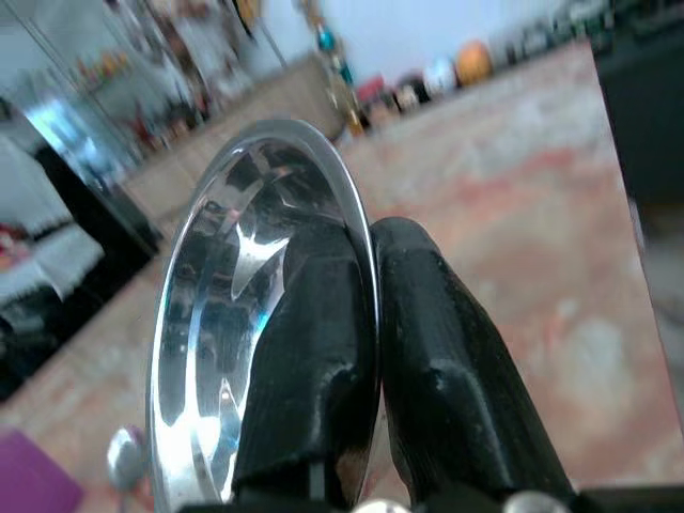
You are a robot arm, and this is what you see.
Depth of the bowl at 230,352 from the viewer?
Depth: 18.6 centimeters.
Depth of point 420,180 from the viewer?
Depth: 57.7 centimeters.
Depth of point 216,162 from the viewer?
Depth: 16.2 centimeters.
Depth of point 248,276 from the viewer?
Depth: 18.3 centimeters.
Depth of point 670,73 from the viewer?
Depth: 84.0 centimeters.
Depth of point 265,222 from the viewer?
Depth: 16.9 centimeters.
